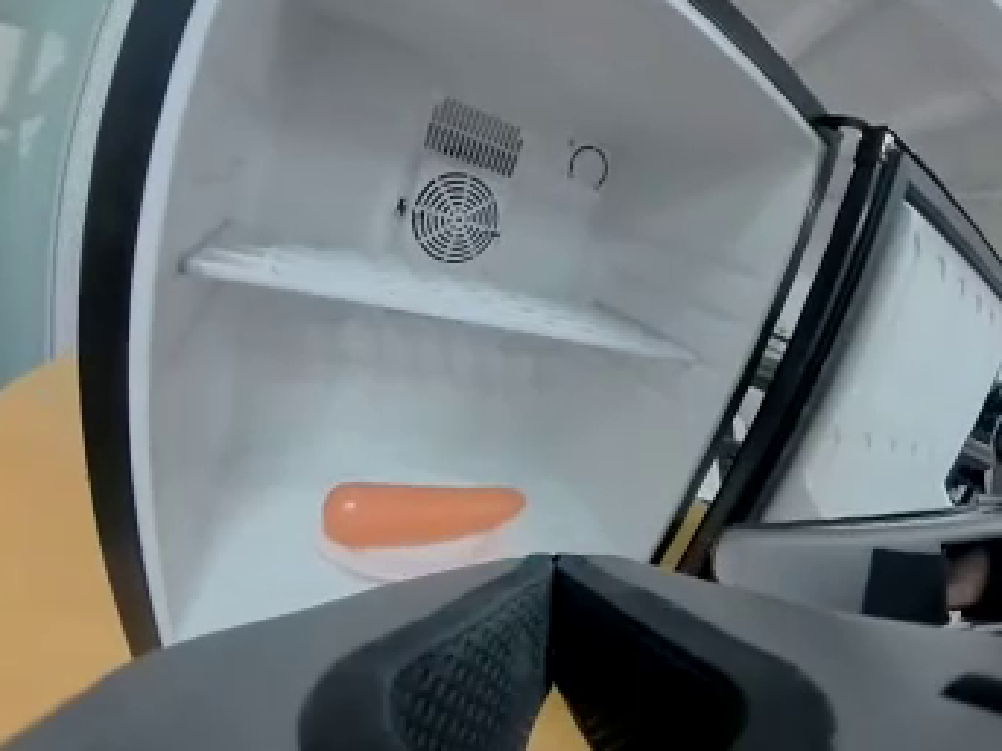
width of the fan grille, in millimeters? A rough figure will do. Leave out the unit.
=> 80
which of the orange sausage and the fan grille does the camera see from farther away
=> fan grille
